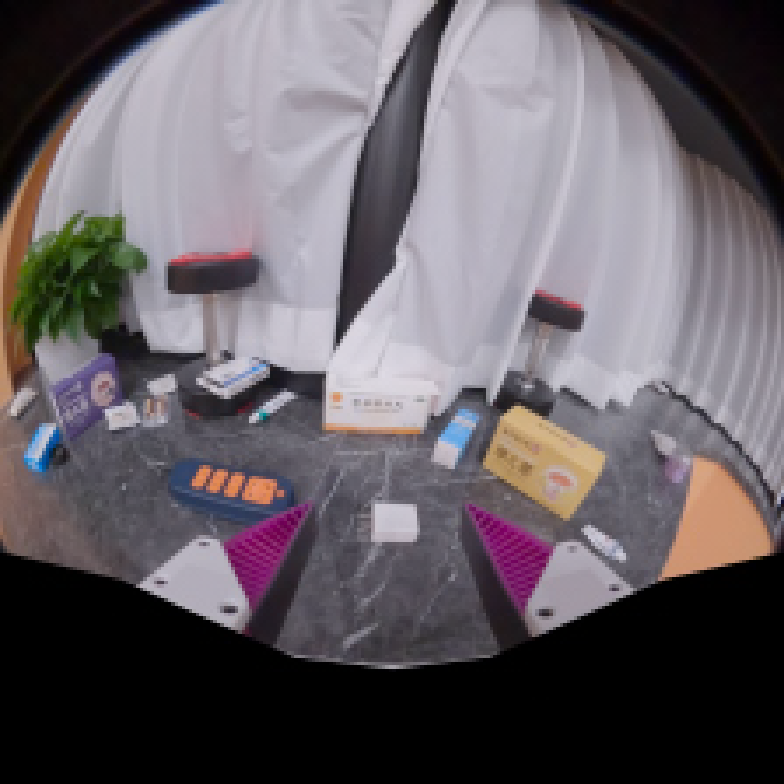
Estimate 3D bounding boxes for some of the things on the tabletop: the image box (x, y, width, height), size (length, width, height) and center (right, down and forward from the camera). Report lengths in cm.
- dark blue power strip: [168, 458, 126, 67]; [16.5, 5.7, 3.6]; [-19.6, 12.9, 31.7] cm

